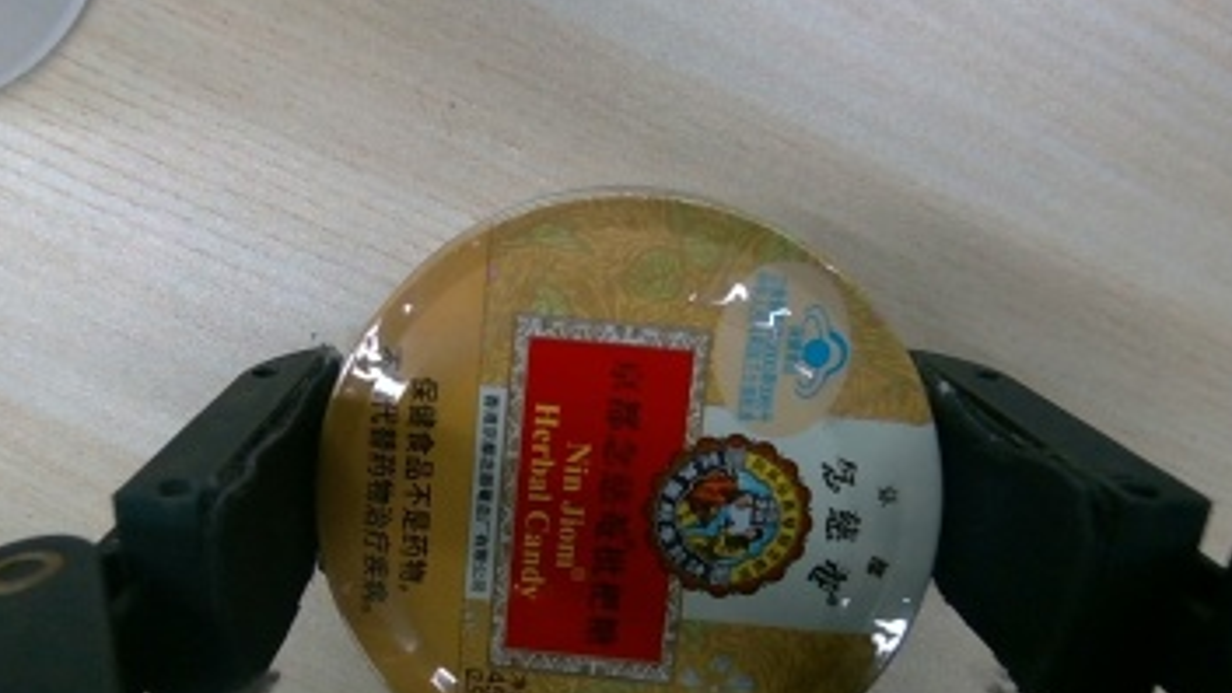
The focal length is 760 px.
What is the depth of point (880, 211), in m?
0.10
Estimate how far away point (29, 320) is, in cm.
11.0
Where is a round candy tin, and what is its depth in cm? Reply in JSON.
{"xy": [628, 502], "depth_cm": 8.1}
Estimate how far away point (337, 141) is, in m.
0.10
